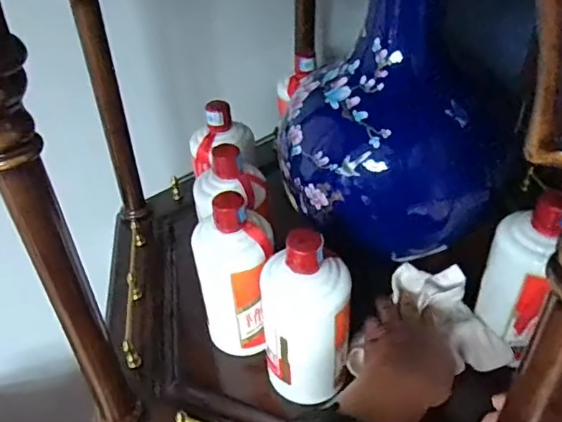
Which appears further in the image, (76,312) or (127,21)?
(127,21)

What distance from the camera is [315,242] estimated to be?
0.426m

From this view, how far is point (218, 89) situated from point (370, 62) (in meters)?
0.353

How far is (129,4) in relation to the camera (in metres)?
0.706

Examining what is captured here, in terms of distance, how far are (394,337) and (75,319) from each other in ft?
0.944

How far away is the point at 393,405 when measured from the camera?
0.394 metres

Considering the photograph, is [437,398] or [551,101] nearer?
[551,101]

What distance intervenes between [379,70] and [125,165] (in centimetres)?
36.8

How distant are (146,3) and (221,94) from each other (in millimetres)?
165

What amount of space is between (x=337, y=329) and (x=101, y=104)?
39.7 cm

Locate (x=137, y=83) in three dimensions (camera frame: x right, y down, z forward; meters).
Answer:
(-0.204, -0.181, 0.742)

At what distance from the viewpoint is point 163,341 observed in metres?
0.586

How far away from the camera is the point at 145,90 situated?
74.8 centimetres

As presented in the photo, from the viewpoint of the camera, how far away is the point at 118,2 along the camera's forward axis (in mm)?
699

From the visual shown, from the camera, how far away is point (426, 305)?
1.865 feet

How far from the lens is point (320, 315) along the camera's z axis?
0.445 metres

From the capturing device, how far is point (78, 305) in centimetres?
40.2

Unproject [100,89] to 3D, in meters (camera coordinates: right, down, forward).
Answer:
(-0.216, -0.146, 0.622)

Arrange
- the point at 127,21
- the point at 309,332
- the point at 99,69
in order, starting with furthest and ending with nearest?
the point at 127,21, the point at 99,69, the point at 309,332

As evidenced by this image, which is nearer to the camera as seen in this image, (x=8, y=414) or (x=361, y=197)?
(x=361, y=197)

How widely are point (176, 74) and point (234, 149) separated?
0.947ft

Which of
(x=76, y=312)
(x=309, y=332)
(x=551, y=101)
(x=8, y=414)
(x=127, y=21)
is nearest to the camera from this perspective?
(x=551, y=101)

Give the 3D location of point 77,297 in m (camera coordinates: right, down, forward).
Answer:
(-0.157, 0.066, 0.397)
